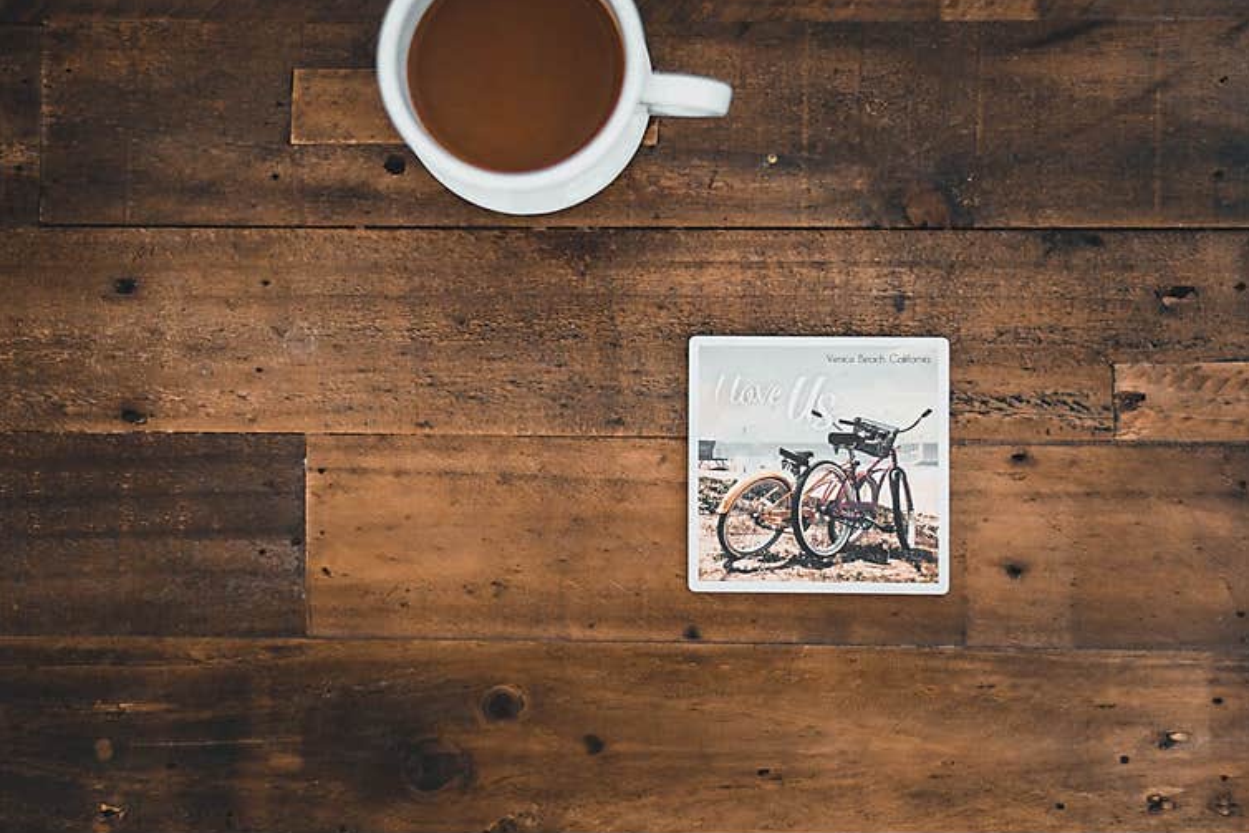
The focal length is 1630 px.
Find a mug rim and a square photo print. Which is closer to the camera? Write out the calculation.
Mug rim: at (615, 7), depth ≈ 54.5 cm
Square photo print: at (819, 466), depth ≈ 65.4 cm
Depths: 54.5 < 65.4
Closer: mug rim
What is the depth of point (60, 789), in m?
0.665
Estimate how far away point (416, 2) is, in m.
0.556
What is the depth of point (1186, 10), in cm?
64.6
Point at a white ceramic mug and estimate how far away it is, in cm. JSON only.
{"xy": [612, 133], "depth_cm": 55.2}
